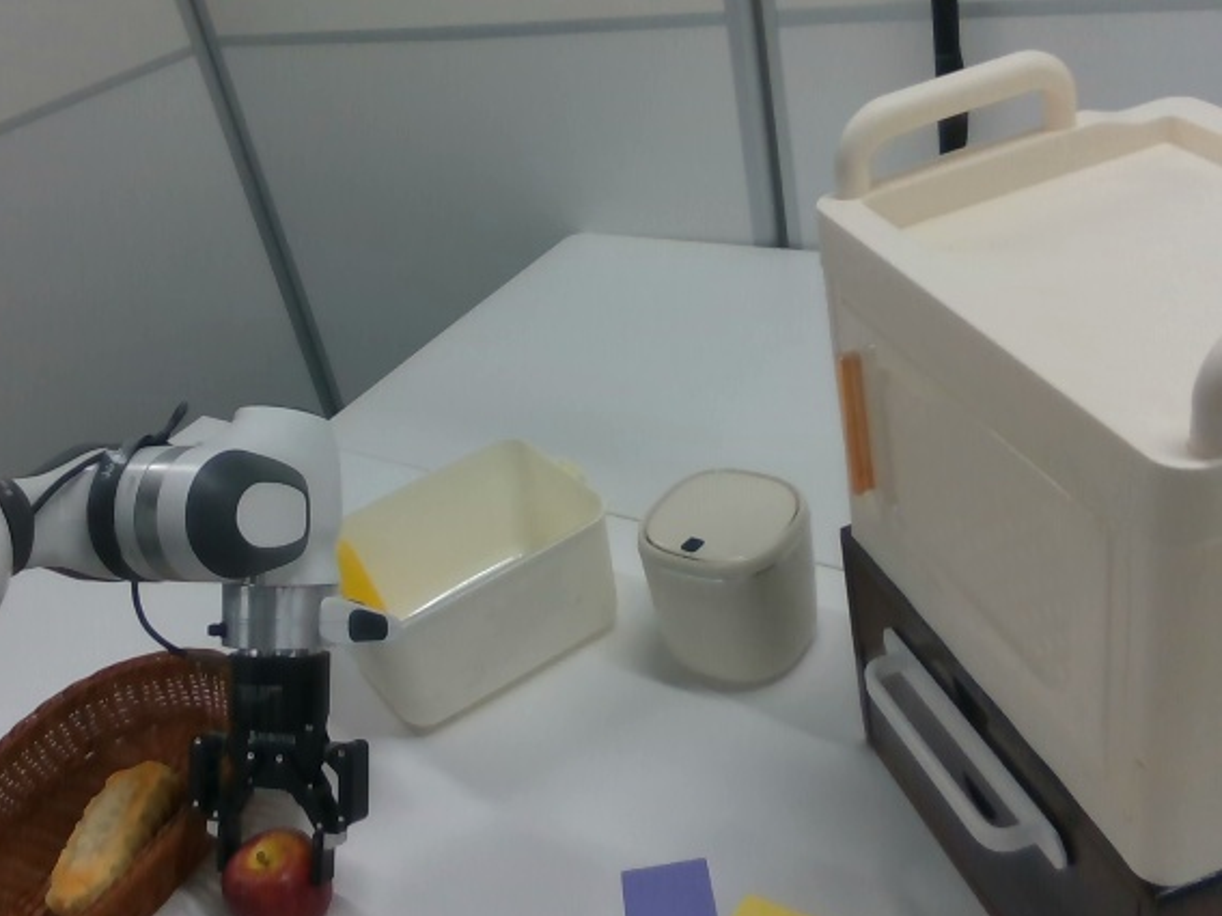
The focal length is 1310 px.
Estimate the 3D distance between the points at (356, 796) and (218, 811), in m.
0.11
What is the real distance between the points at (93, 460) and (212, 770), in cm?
26.1
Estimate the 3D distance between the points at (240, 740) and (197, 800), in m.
0.06
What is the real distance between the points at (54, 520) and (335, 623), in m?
0.21
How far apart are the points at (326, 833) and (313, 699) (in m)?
0.10
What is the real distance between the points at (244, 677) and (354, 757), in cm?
9.9
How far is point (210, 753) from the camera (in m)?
1.00
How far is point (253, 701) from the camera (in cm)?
95.3
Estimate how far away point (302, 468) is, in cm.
95.2
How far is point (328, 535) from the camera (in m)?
0.98
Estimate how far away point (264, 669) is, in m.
0.95
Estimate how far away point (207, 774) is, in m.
1.00
